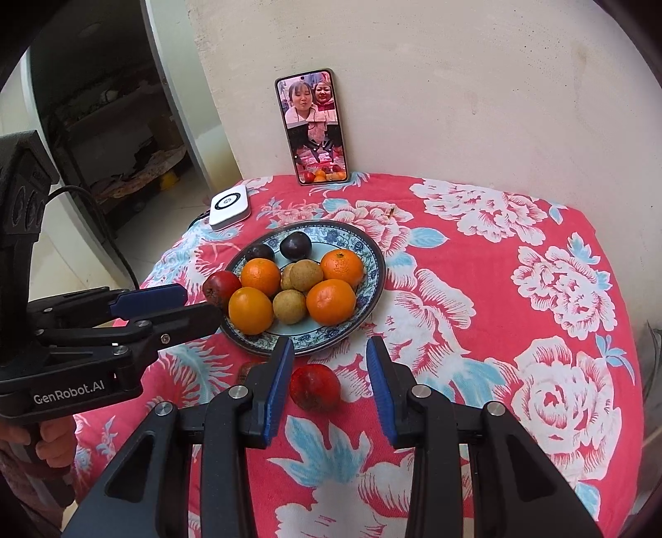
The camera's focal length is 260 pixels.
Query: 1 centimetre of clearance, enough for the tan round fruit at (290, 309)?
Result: Nope
